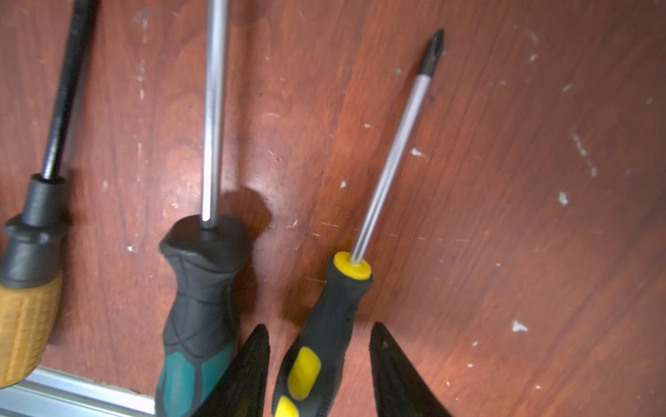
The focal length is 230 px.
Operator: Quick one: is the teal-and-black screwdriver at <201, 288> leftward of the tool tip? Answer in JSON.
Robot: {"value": true}
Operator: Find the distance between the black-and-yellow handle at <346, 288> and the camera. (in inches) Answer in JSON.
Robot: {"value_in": 3.3}
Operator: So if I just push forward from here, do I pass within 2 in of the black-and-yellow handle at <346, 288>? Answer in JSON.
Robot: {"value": true}
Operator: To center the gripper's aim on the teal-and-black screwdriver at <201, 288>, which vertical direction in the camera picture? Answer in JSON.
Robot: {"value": "up"}
